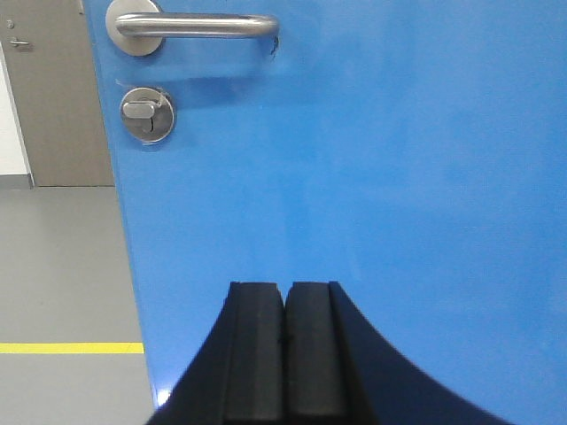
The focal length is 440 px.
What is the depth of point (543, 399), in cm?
54.7
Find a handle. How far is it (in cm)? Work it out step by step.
Location: (193, 26)
Opposite edges: (116, 24), (278, 26)
Span in pixels = √((278 − 116)² + (26 − 24)²) = 162 px
Physical span ≈ 12.8 cm
Distance from the camera = focal length × physical span ÷ span in pixels = 440 × 12.8 ÷ 162 = 34.8 cm
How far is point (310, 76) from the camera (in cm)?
41.1
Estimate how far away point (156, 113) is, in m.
0.41
